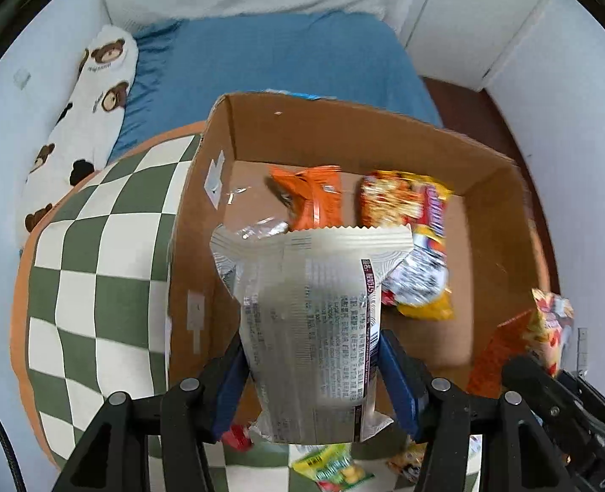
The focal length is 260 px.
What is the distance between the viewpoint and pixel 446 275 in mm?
243

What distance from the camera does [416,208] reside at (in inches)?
10.08

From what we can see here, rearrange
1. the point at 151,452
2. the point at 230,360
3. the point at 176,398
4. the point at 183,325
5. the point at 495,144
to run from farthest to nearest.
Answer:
the point at 495,144 → the point at 151,452 → the point at 183,325 → the point at 230,360 → the point at 176,398

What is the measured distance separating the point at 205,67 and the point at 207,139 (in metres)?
0.893

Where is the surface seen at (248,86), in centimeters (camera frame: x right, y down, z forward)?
(-18.7, -54.3, 75.3)

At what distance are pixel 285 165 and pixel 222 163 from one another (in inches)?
3.04

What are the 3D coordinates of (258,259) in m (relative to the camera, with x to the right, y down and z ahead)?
(-0.017, 0.005, 0.101)

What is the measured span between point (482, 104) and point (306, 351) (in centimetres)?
234.1

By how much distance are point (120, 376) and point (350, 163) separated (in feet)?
1.152

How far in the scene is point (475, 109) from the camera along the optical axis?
1.453 metres

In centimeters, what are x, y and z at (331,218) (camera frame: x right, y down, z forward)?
(2.7, -2.6, 24.8)

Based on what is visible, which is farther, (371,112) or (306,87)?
(306,87)

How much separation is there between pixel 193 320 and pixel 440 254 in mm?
241

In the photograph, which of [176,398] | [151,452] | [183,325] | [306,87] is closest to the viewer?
[176,398]

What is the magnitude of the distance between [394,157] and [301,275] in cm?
22.2

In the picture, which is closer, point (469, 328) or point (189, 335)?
point (189, 335)

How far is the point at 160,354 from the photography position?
0.220 m

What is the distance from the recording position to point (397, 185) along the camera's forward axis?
0.270 metres

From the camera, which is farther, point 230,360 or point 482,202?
point 482,202

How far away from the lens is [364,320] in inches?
3.50

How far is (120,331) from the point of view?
8.53 inches

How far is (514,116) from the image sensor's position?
1286 mm

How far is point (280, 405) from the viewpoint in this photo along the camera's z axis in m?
0.097
